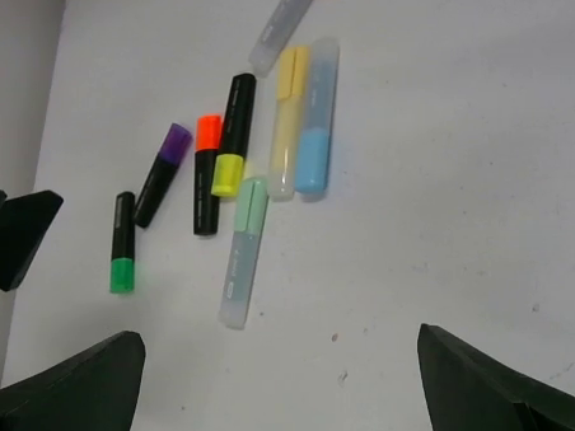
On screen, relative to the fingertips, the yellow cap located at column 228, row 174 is higher.
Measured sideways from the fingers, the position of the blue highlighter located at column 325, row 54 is 2.7 cm right.
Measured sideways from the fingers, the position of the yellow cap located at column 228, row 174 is 5.0 cm left.
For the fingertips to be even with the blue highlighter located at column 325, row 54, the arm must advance 28.2 cm.
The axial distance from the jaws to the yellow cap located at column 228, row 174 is 24.6 cm.
